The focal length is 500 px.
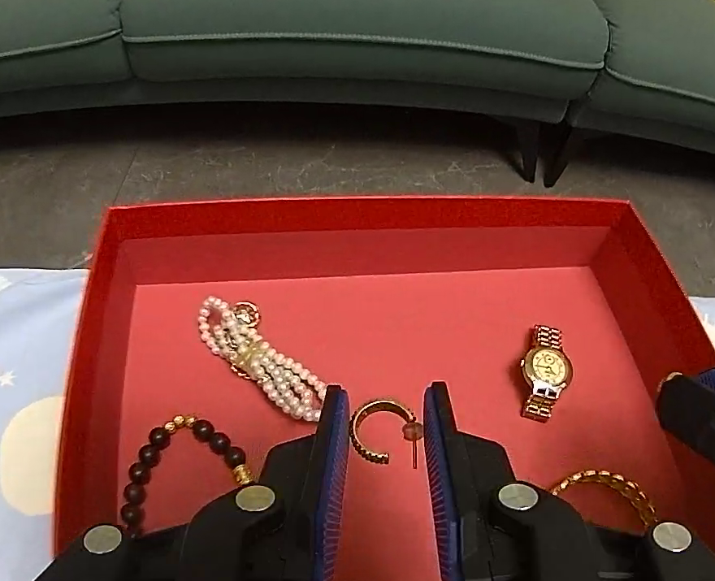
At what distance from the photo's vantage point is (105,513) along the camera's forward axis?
14.6 centimetres

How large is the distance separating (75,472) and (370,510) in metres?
0.103

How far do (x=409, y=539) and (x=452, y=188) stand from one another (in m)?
0.780

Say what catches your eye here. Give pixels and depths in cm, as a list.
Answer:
- red tray (95, 349): 16.0 cm

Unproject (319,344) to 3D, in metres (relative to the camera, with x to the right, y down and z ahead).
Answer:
(-0.016, 0.023, 0.212)

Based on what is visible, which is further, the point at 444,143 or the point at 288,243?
the point at 444,143

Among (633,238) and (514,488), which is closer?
(514,488)

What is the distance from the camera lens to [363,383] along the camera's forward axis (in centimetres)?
20.3

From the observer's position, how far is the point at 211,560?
6.2 centimetres

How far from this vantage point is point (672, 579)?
0.172 ft

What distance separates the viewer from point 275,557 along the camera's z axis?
70 mm

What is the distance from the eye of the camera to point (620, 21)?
62.5cm

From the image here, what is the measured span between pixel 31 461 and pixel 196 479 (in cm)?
7.3

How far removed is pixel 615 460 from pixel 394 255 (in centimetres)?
13.6

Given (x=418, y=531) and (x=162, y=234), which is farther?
(x=162, y=234)

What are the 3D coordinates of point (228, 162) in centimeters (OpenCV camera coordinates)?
(-23.5, -22.9, 87.2)

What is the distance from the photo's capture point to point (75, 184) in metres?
0.813

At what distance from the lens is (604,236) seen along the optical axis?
0.236 metres
